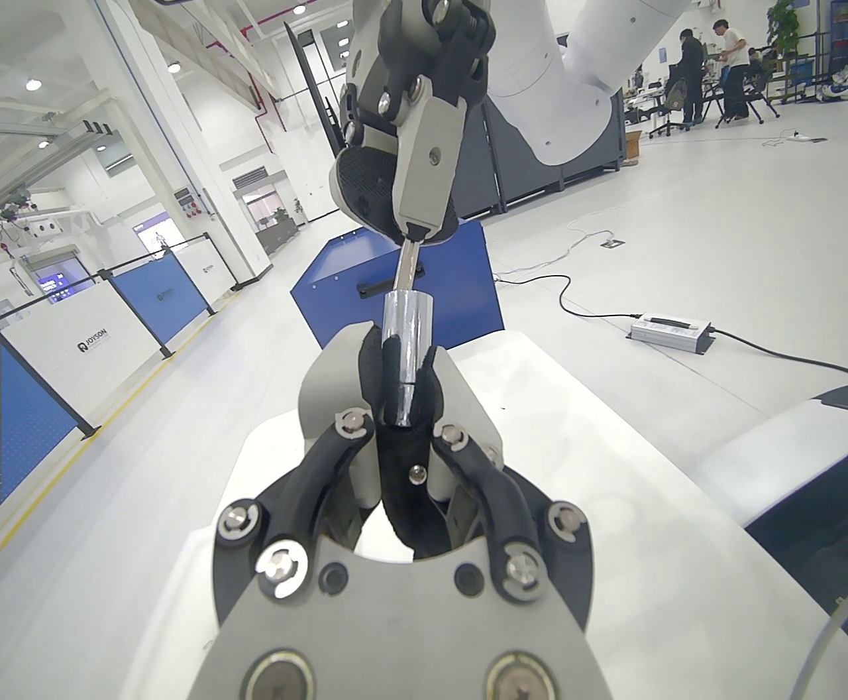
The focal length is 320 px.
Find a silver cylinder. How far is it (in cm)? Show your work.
Pixel: (407, 309)
Endpoints: (404, 426), (408, 290)
Size in the image = √((408 - 404)² + (426 - 290)²) = 136 px
True size ≈ 5.4 cm
Depth = focal length · true size / size in the image = 320 · 5.4 / 136 = 12.7 cm
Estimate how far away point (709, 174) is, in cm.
272.1
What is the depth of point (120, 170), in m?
4.846
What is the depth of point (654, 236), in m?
2.118
